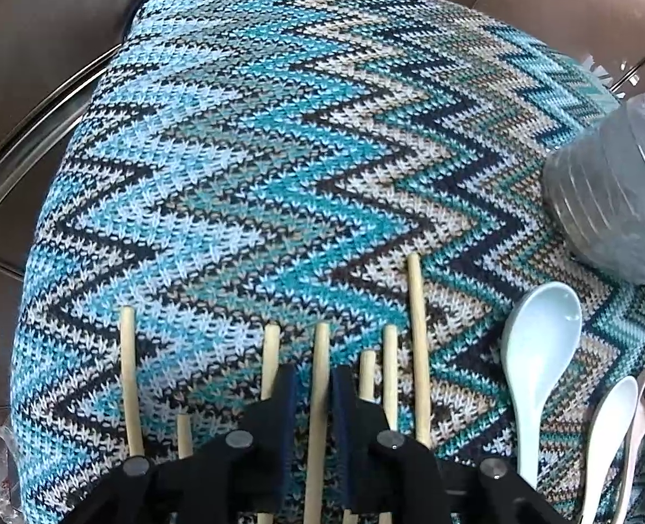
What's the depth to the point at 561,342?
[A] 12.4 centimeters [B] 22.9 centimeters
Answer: [A] 12.4 centimeters
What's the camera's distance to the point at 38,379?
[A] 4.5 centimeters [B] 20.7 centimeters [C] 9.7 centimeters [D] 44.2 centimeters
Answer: [C] 9.7 centimeters
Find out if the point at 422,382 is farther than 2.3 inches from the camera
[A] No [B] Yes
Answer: [B] Yes
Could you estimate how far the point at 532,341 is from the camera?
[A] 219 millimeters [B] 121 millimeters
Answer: [B] 121 millimeters
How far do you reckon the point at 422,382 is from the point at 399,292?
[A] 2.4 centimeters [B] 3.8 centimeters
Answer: [B] 3.8 centimeters
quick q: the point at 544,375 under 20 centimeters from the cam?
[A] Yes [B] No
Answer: [A] Yes
